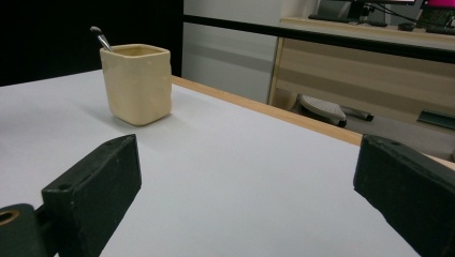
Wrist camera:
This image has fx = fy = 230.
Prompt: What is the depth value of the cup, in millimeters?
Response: 324

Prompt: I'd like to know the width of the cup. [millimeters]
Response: 99

